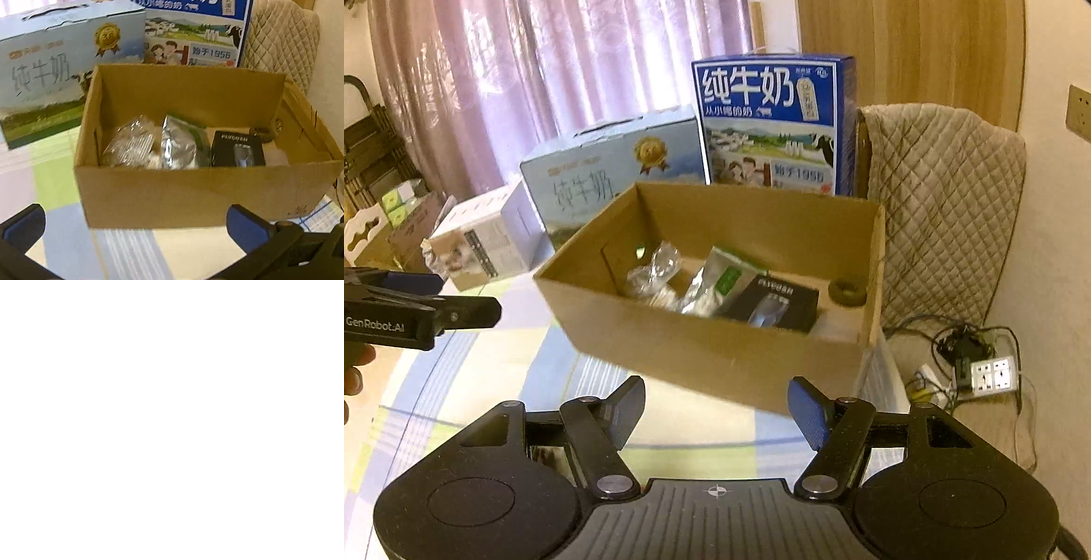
Next, the distance between point (106, 140) and the cardboard box at pixel (182, 197).
0.212 metres
What's the z-distance of point (106, 140) from the camera?
0.464 metres
Is the cardboard box at pixel (182, 197) nearer to the camera than point (147, 142), or the other way round?
the cardboard box at pixel (182, 197)
So how far away from us is point (278, 133) in this picture?
0.496 metres
Find the real distance, not the image one, between point (147, 142) and point (310, 158).
0.254 metres
